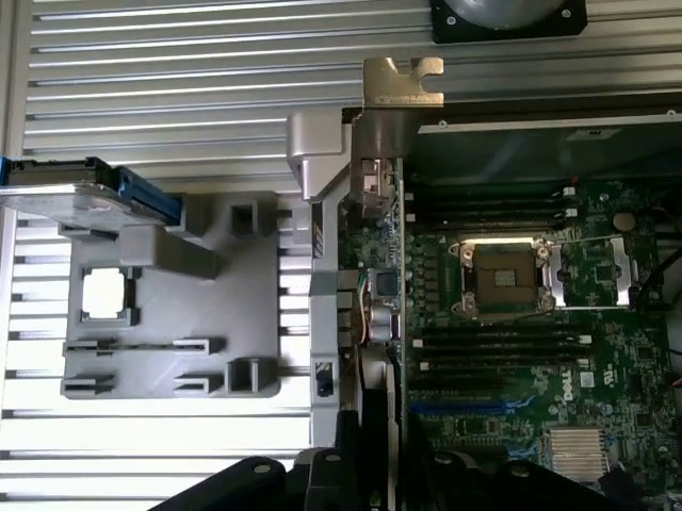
Prompt: Estimate the real-world distance between the point at [137, 31] and the point at [651, 425]. Reply in plain English.
Response: approx 66.2 centimeters

Prompt: What's the depth of the point at [268, 193] in this frame? Reply in plain English.
Response: Estimated at 43.8 centimeters.

Prompt: Could you check if the point at [182, 346] is closer to the camera than 18 centimeters? (yes/no)
Response: no

Prompt: What is the direct line distance between the point at [268, 193] and the point at [567, 199]? Reply in plain English.
Response: Around 29.2 centimeters, point to point.

